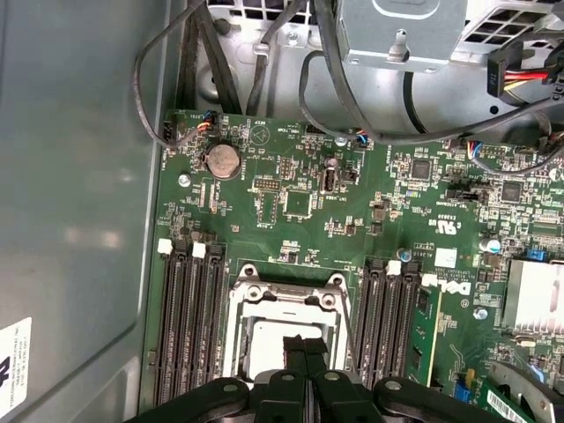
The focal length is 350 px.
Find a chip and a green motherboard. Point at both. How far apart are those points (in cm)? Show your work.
Chip: pixel (421, 166), depth ~ 21.6 cm
Green motherboard: pixel (270, 194), depth ~ 21.9 cm
Gap across the image ~ 9.5 cm
Depth gap = 21.9 - 21.6 = 0.3 cm
Distance = sqrt(gap across the image**2 + depth gap**2) = sqrt(9.5**2 + 0.3**2) = 9.5 cm
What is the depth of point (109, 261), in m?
0.173
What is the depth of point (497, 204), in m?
0.217
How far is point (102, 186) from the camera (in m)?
0.159
